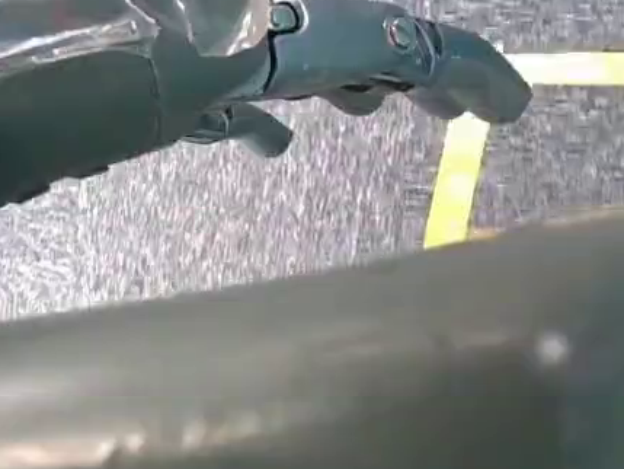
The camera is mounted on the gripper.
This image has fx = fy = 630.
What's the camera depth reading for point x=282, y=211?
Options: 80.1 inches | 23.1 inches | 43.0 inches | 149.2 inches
23.1 inches
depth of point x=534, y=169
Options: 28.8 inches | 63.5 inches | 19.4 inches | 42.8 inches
19.4 inches
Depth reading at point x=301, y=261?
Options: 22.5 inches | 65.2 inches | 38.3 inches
22.5 inches
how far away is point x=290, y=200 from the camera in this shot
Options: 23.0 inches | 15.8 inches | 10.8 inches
23.0 inches
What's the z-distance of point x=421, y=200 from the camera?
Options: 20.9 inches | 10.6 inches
20.9 inches
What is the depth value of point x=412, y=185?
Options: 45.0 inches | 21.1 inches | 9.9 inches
21.1 inches
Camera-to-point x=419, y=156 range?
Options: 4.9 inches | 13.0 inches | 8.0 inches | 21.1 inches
21.1 inches
